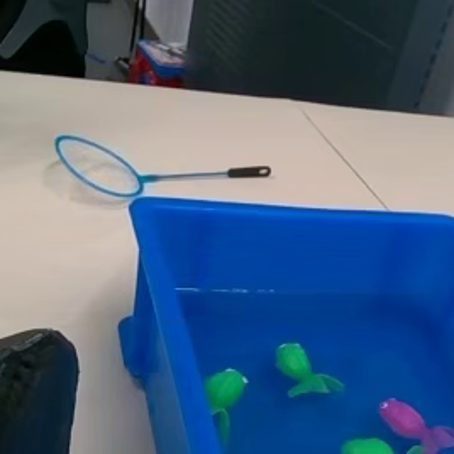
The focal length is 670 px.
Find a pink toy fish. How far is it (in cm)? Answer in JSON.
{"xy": [405, 422], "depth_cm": 32.0}
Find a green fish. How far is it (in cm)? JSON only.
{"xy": [293, 363], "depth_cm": 33.3}
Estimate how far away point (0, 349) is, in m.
0.08
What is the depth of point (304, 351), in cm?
34.1
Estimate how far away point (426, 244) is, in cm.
36.6
